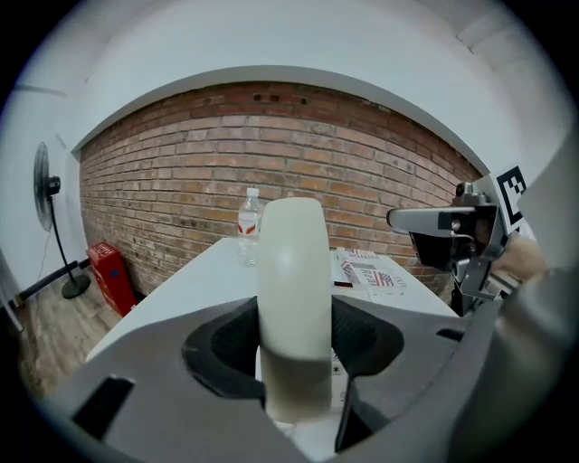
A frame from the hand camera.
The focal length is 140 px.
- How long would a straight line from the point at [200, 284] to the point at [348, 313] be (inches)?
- approx. 13.6 in
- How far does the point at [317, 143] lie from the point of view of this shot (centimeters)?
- approx. 48.9 cm
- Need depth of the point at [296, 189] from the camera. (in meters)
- approx. 0.539 m
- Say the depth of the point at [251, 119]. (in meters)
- approx. 0.463 m
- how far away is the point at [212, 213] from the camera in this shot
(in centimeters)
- approx. 56.7 cm
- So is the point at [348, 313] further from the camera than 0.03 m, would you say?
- yes
